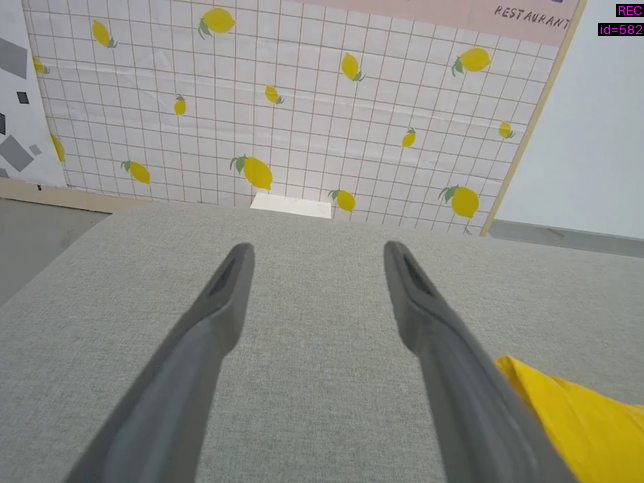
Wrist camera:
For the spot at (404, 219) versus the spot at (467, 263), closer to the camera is the spot at (467, 263).
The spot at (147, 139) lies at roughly 85.8 centimeters from the camera.
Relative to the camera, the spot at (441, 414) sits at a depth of 7.3 centimeters.
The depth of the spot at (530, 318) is 30.3 centimeters.
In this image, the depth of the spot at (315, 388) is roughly 21.7 centimeters.
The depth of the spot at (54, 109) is 81.2 centimeters.
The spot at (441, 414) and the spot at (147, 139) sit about 98.6 centimeters from each other.
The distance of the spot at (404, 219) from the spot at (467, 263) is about 60.9 centimeters.
